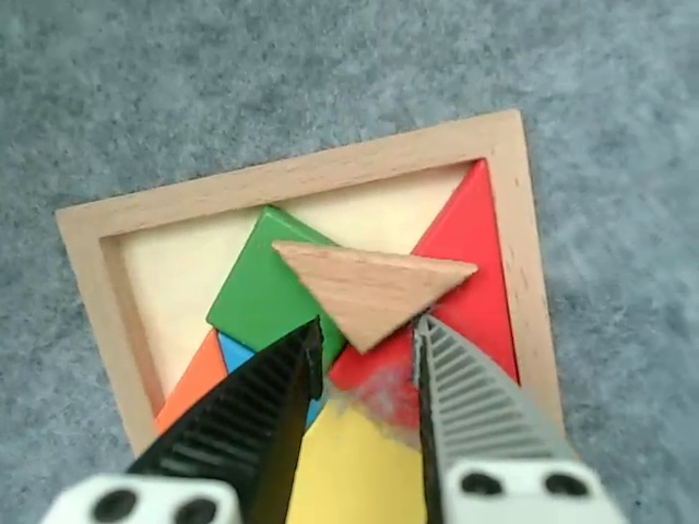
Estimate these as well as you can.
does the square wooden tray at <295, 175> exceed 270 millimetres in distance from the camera no
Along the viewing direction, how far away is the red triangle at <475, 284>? ~123 millimetres
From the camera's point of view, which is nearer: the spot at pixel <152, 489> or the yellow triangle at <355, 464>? the spot at pixel <152, 489>
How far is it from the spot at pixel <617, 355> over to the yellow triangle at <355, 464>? ~76 millimetres
